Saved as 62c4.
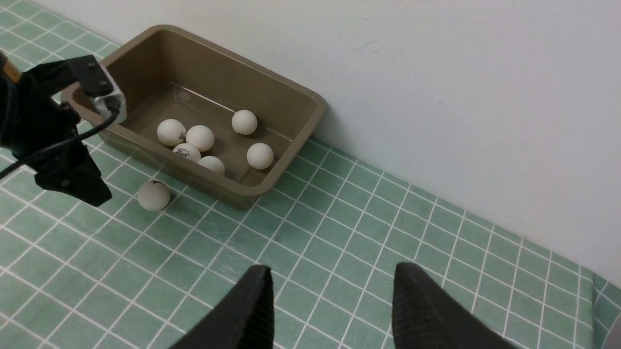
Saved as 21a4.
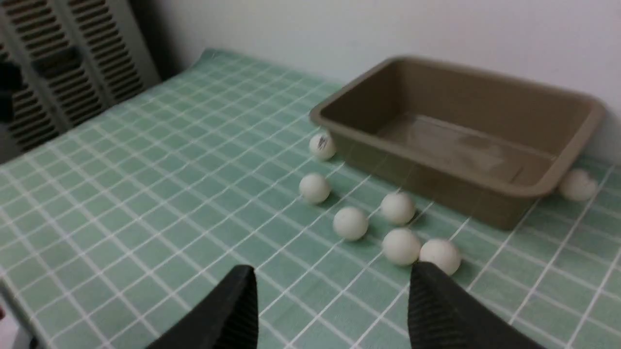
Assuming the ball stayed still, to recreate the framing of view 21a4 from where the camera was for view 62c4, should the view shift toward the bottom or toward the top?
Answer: Toward the top.
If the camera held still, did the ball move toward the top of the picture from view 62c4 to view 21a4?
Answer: No.
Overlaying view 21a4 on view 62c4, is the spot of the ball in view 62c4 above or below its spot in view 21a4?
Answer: Above.
